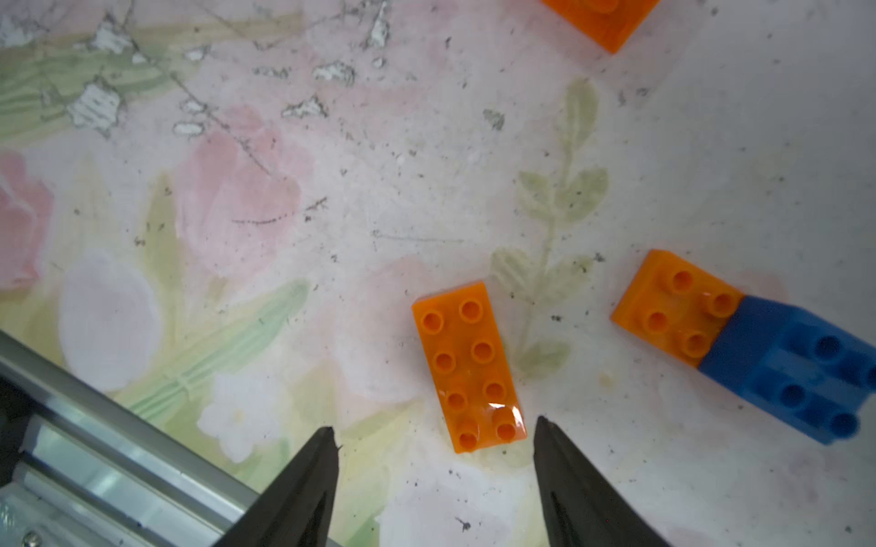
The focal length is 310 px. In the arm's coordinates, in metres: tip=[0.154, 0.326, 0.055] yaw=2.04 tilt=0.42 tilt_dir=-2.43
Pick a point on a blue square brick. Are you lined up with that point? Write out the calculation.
Blue square brick: pixel (792, 363)
Where the gripper would land: (443, 396)
Offset right in the image ≈ 0.109 m
Offset up in the image ≈ 0.023 m
Image right, in the arm's axes = (cos(yaw), sin(yaw)) = (cos(2.04), sin(2.04)) = (-0.452, 0.892)
Image up, in the arm's axes = (-sin(yaw), cos(yaw)) = (-0.892, -0.452)
Move = offset right × image right + offset up × image up = 0.109 × (-0.452, 0.892) + 0.023 × (-0.892, -0.452) = (-0.070, 0.087) m
Goal = tip + move = (0.154, 0.326) + (-0.070, 0.087) = (0.084, 0.413) m
Distance to move = √((-0.070)² + 0.087²) = 0.112 m
Lined up (within 0.02 m)? 0.112 ≥ 0.02, so no
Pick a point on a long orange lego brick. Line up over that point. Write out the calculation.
Long orange lego brick: pixel (454, 320)
Where the gripper would land: (443, 396)
Offset right in the image ≈ 0.004 m
Offset up in the image ≈ 0.029 m
Image right, in the arm's axes = (cos(yaw), sin(yaw)) = (cos(2.04), sin(2.04)) = (-0.452, 0.892)
Image up, in the arm's axes = (-sin(yaw), cos(yaw)) = (-0.892, -0.452)
Move = offset right × image right + offset up × image up = 0.004 × (-0.452, 0.892) + 0.029 × (-0.892, -0.452) = (-0.028, -0.010) m
Goal = tip + move = (0.154, 0.326) + (-0.028, -0.010) = (0.126, 0.316) m
Distance to move = √((-0.028)² + (-0.010)²) = 0.030 m
Lined up to begin with (within 0.02 m)? 0.030 ≥ 0.02, so no
